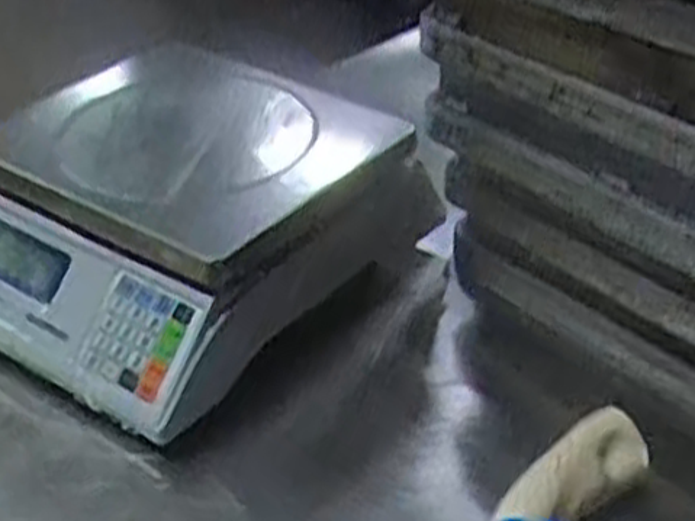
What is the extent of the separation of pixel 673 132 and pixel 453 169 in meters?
0.23

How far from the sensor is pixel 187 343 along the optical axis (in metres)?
0.69

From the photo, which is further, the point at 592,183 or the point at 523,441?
the point at 523,441

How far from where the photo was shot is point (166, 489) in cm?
68.3

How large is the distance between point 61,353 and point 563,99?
1.232 ft

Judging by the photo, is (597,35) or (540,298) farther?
(540,298)

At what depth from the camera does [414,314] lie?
2.783 feet

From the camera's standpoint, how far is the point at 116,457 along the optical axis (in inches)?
27.98

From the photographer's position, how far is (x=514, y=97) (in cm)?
68.0

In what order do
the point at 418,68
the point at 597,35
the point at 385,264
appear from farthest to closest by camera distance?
the point at 385,264 → the point at 418,68 → the point at 597,35

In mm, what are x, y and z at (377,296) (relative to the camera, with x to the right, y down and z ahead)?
(25, 30, 861)

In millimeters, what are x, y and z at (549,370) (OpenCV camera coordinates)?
(152, 83, 788)

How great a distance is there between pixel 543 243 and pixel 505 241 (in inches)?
1.70

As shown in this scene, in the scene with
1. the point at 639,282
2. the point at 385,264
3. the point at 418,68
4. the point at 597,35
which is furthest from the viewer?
the point at 385,264

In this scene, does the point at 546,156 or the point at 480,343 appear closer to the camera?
the point at 546,156

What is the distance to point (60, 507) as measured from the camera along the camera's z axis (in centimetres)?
66.7

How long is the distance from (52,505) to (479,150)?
36.6cm

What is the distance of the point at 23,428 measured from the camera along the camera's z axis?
0.74m

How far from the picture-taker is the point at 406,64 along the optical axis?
2.602 ft

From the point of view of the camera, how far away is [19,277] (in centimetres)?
78.2

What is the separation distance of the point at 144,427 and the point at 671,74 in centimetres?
39.2

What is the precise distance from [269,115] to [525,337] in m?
0.28

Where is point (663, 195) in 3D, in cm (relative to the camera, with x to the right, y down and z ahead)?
(18.8, -3.9, 61.9)
